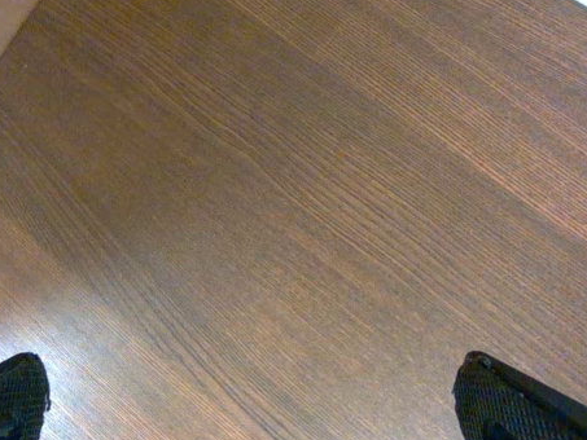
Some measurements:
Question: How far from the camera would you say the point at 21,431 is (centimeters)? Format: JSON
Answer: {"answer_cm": 8.0}

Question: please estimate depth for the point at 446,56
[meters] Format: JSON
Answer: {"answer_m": 0.357}

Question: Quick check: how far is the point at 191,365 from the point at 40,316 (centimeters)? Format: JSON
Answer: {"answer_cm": 15.2}

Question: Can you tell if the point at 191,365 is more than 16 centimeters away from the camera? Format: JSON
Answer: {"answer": true}

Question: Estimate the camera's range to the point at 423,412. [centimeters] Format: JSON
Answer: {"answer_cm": 33.4}

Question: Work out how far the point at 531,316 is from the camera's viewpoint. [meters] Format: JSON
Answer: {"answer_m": 0.334}

